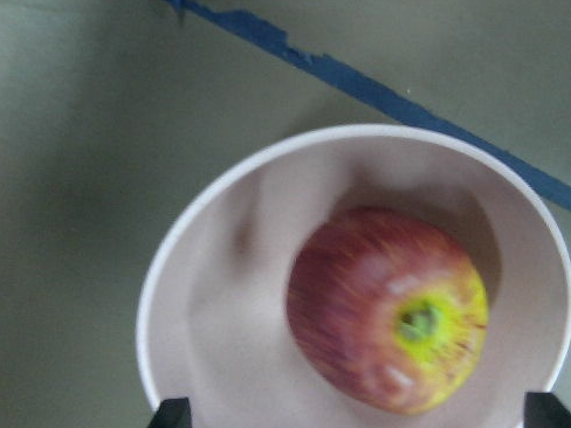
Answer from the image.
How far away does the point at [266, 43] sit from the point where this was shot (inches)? 8.3 inches
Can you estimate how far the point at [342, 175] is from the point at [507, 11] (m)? 0.093 meters
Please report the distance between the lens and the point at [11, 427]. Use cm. 26.6 centimeters
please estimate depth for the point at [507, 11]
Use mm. 212 millimeters
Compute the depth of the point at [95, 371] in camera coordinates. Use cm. 25.8 centimeters
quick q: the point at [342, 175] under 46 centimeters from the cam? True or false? true
